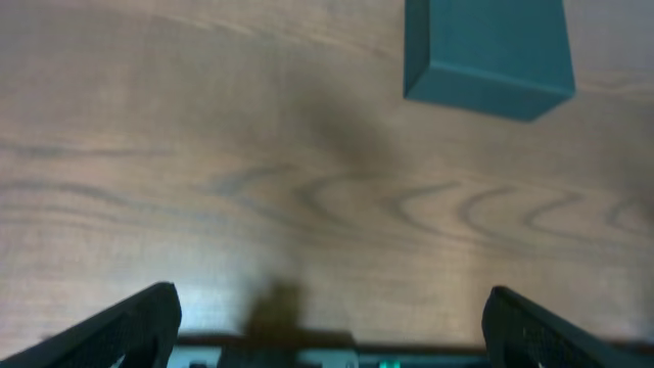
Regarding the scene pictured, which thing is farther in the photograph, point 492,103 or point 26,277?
point 492,103

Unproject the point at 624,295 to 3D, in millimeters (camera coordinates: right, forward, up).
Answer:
(397, 442, -150)

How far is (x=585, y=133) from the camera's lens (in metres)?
0.51

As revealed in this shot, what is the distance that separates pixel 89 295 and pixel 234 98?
0.27 metres

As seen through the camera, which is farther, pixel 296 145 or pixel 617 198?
pixel 617 198

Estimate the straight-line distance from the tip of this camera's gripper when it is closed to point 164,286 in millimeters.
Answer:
45

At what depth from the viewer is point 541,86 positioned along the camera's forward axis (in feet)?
1.37

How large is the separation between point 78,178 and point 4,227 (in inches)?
3.13

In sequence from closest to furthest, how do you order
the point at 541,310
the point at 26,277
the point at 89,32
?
the point at 541,310, the point at 26,277, the point at 89,32

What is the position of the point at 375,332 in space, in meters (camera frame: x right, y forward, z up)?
(0.052, 0.373, -0.167)

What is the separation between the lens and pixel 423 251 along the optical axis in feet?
1.34

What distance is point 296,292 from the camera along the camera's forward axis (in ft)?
1.22

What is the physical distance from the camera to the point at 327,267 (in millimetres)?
384

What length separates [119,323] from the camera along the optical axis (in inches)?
2.76

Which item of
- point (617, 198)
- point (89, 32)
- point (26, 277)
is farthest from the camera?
point (617, 198)

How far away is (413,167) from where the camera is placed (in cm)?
43.8

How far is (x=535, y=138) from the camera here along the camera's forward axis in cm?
48.7

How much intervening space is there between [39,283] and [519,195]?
1.881 feet

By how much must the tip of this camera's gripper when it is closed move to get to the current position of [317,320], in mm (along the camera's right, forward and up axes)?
(-13, 271, -116)

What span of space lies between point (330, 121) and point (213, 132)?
148mm

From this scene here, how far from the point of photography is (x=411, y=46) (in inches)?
18.02

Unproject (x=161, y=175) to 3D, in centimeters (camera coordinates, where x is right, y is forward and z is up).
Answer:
(-19.2, 37.8, 1.1)

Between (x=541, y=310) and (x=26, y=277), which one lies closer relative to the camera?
(x=541, y=310)

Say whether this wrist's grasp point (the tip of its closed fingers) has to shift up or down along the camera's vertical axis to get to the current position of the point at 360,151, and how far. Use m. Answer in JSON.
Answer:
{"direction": "up", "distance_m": 0.076}

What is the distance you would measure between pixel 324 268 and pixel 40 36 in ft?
1.45

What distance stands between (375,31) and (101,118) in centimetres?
37.9

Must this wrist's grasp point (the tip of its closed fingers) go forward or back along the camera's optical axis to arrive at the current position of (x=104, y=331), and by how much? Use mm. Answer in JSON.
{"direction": "back", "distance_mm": 29}
